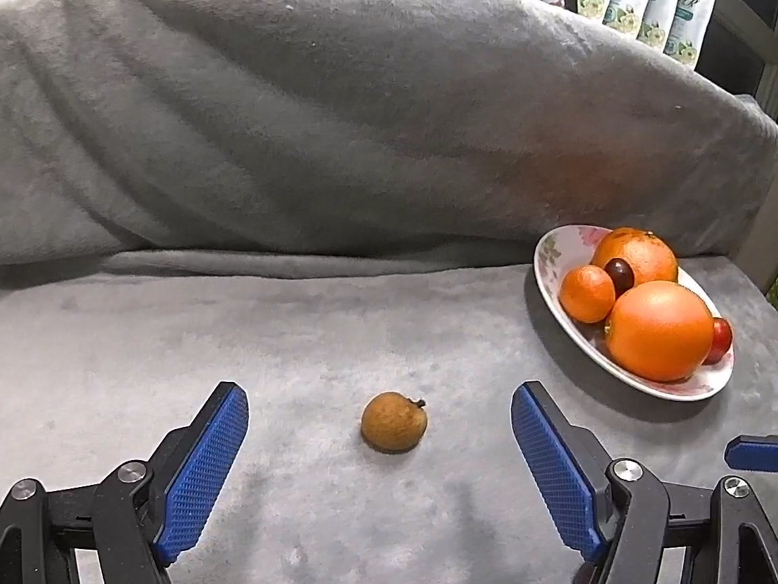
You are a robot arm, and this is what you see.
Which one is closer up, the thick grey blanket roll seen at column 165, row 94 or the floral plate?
thick grey blanket roll
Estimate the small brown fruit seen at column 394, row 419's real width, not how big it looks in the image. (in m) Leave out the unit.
0.03
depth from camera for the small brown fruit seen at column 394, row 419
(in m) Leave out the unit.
0.17
